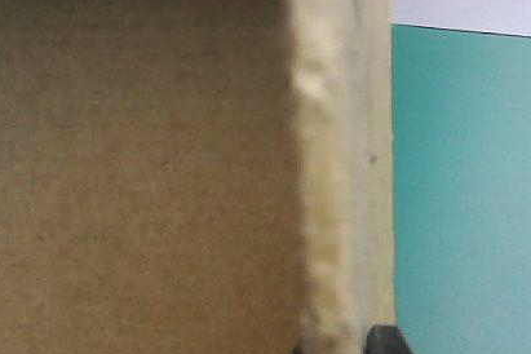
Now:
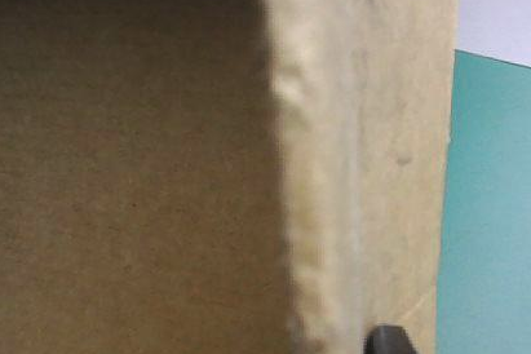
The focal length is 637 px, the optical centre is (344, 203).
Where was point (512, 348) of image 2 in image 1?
[427, 289]
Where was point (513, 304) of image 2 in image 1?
[428, 249]
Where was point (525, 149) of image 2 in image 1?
[434, 105]
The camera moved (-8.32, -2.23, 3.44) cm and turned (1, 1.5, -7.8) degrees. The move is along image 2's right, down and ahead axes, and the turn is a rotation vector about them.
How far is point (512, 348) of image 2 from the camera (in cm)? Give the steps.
In image 1: (427, 289)
Lens distortion: small
Without the rotation = (427, 289) rotated by (-1, -1.5, 7.8) degrees = (397, 309)
Shift in x = 397 − 512 = -115 px
Pixels from centre = 397 − 344 = 53 px
Depth = (focal length × move right − pixels from centre × move ahead) ÷ shift = (637 × (-8.32) − 53 × 3.44) ÷ (-115) = (-5299.84 − 182.32) ÷ (-115) = -5482.16 ÷ (-115) = 47.7 cm
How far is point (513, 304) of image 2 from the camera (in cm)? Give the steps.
In image 1: (428, 249)
Lens distortion: small
Without the rotation = (428, 249) rotated by (-1, -1.5, 7.8) degrees = (404, 270)
Shift in x = 404 − 513 = -109 px
Pixels from centre = 404 − 344 = 60 px
Depth = (focal length × move right − pixels from centre × move ahead) ÷ shift = (637 × (-8.32) − 60 × 3.44) ÷ (-109) = (-5299.84 − 206.4) ÷ (-109) = -5506.24 ÷ (-109) = 50.5 cm
